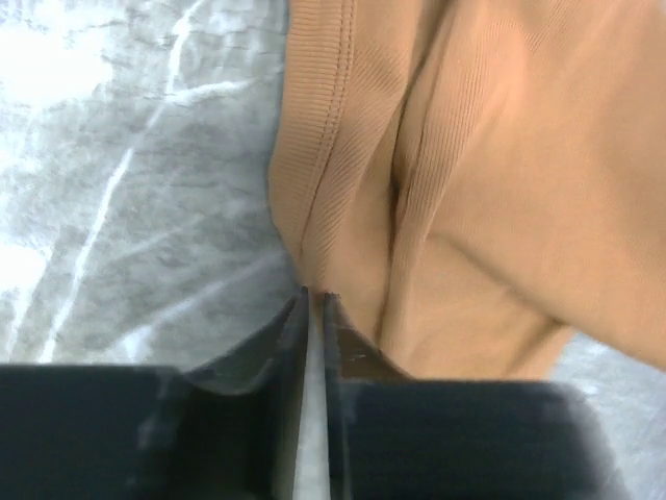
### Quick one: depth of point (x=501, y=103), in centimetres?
~18.1 centimetres.

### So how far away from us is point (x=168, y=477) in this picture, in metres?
~0.030 metres.

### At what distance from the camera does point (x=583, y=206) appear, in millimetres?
~207 millimetres.

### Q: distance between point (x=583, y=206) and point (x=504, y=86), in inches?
~3.1 inches.

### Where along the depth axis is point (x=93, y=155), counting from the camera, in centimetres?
~13.5 centimetres.

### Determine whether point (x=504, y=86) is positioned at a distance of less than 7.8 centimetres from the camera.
No.

